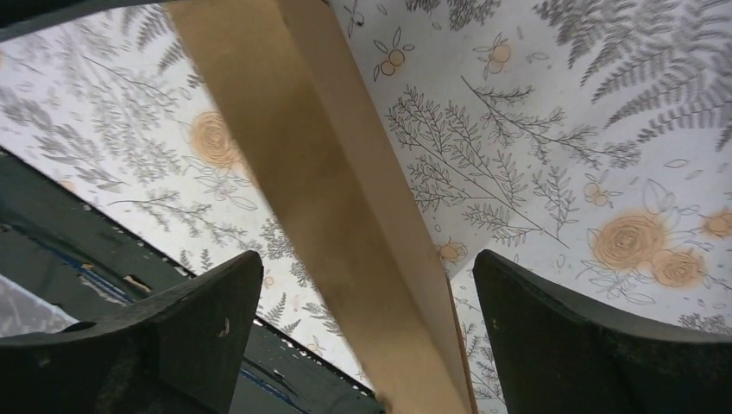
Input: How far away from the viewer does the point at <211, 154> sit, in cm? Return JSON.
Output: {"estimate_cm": 26.4}
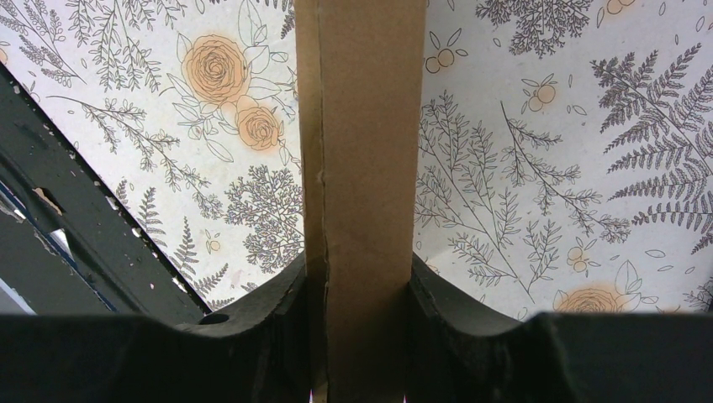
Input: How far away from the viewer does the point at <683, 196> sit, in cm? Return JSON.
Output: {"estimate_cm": 21.7}
